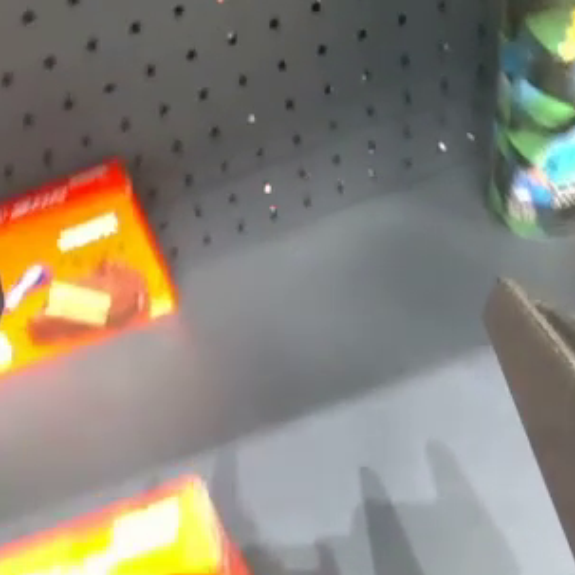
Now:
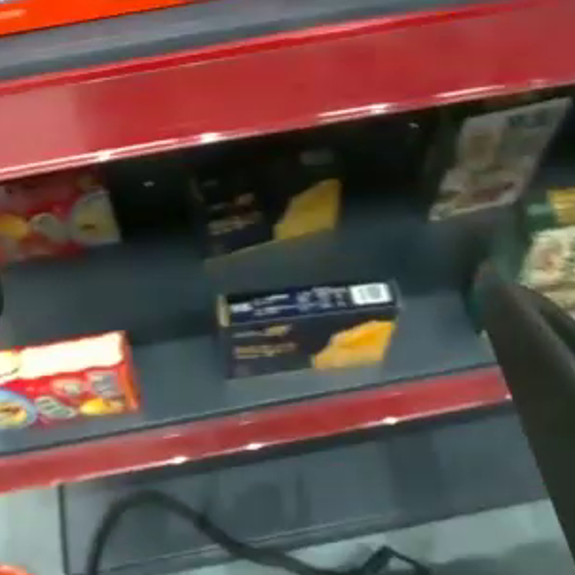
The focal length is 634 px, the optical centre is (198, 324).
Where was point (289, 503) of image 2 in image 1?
out of view
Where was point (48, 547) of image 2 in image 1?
out of view
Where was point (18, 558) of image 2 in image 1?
out of view
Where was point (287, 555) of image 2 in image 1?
out of view
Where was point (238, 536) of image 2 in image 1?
out of view
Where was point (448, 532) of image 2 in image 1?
out of view
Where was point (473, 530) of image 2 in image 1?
out of view
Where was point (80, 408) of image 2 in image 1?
out of view
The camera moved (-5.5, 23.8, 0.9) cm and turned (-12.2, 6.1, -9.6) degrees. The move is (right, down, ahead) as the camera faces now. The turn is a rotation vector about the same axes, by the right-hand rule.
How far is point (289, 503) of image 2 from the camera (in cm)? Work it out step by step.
Same point in image 1: out of view, so can't triangulate
Depth by eye ≈ 97.0 cm
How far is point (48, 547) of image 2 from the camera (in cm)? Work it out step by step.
Same point in image 1: out of view, so can't triangulate
Depth by eye ≈ 98.3 cm
